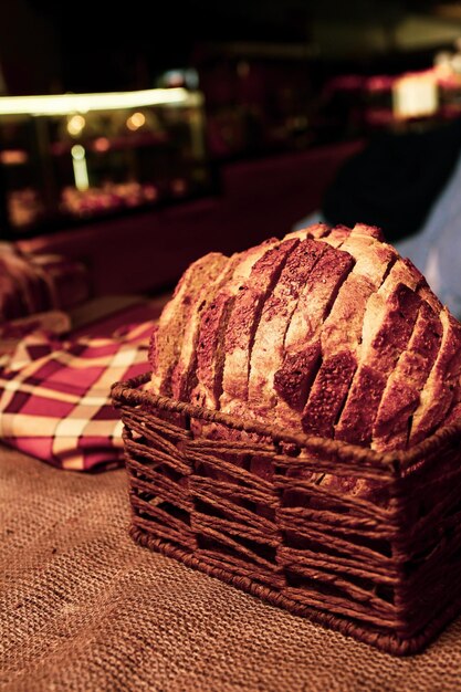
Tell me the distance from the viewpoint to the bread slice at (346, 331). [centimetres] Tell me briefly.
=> About 59 centimetres from the camera.
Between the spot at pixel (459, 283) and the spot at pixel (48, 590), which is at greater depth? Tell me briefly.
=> The spot at pixel (459, 283), by depth.
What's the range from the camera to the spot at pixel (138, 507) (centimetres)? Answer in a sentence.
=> Its depth is about 64 centimetres.
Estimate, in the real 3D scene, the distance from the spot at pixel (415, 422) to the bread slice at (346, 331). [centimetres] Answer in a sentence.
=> I'd say 6 centimetres.
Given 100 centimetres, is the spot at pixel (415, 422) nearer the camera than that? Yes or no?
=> Yes
